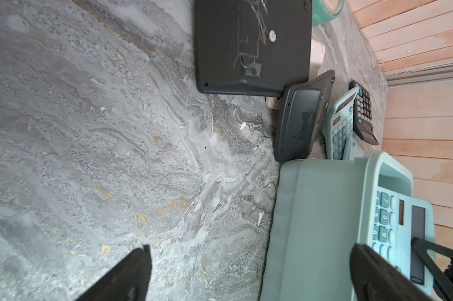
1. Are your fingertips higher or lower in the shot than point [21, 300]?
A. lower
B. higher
B
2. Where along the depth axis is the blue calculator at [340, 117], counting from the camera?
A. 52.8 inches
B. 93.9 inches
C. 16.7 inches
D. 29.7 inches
C
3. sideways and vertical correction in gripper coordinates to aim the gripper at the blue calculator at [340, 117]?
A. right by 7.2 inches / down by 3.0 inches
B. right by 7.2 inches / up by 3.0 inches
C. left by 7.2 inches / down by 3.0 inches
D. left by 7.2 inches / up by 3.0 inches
A
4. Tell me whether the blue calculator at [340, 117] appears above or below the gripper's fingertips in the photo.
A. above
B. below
A
